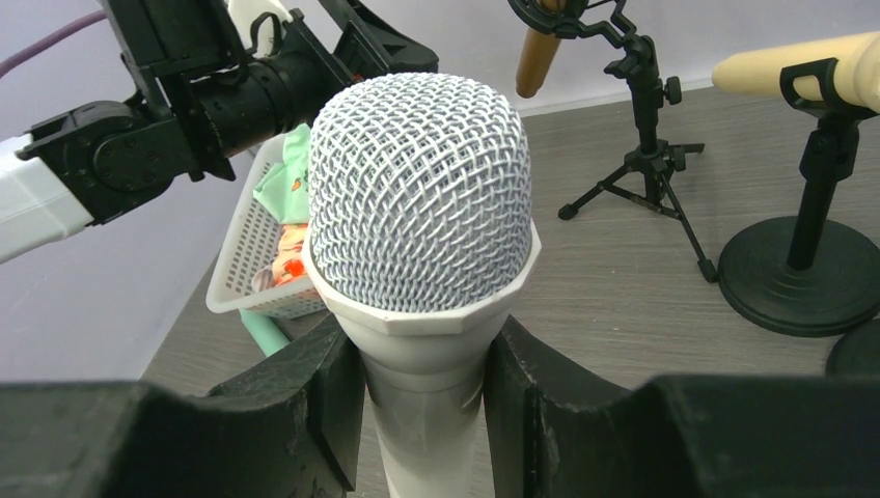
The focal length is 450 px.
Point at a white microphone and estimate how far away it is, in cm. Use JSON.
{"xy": [422, 244], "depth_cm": 7.6}
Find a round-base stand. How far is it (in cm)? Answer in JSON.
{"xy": [814, 301], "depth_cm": 34.3}
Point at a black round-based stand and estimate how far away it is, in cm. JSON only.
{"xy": [853, 358], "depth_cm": 31.5}
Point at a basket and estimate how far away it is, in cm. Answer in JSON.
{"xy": [248, 227], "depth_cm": 63.9}
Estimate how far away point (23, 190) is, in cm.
25.2
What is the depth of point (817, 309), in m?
0.340
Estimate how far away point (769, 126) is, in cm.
46.8
